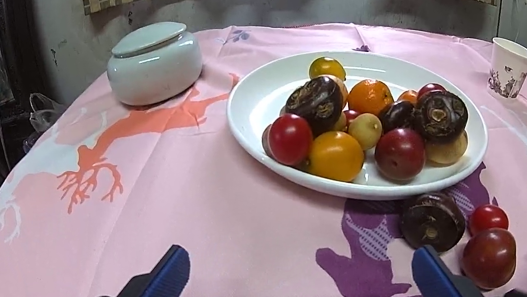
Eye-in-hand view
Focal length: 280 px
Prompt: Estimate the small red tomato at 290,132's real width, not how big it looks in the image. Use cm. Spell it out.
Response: three centimetres

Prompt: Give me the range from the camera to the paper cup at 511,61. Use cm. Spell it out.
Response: twenty-eight centimetres

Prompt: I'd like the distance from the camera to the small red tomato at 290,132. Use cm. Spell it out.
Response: seventeen centimetres

